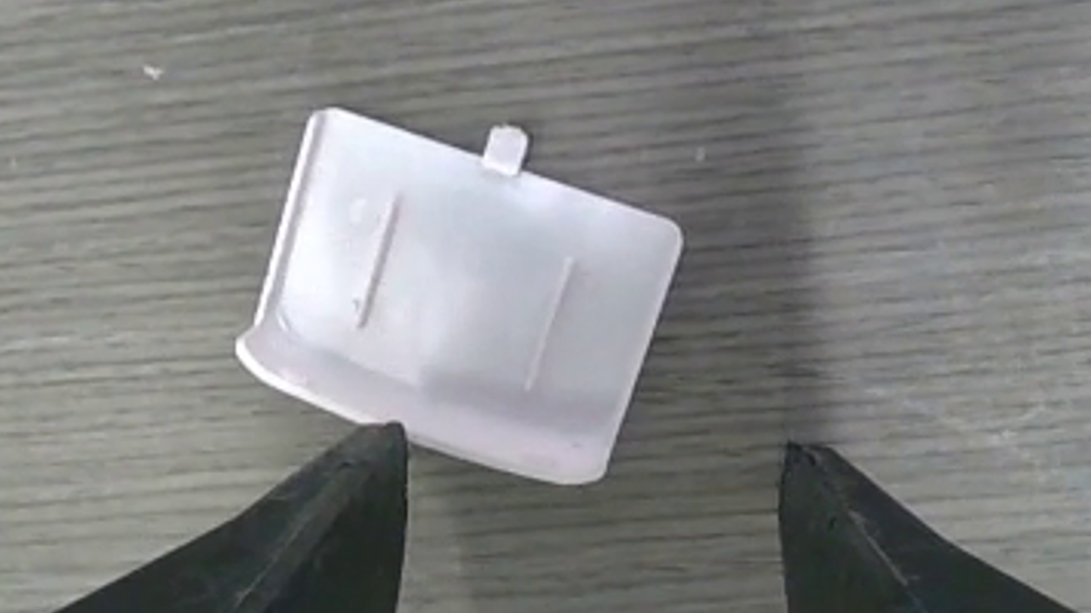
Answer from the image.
(1) Before I do anything, I need to know how wide the small white battery cover at (455, 335) is. [meters]
Solution: 0.049 metres
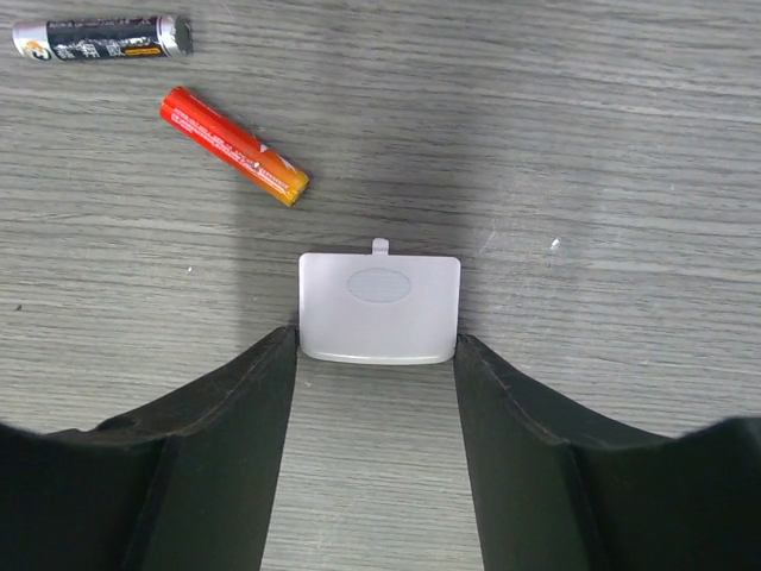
(2) Before I do anything, I need to know how wide the small white cover at (379, 307) is. [meters]
Solution: 0.048 metres
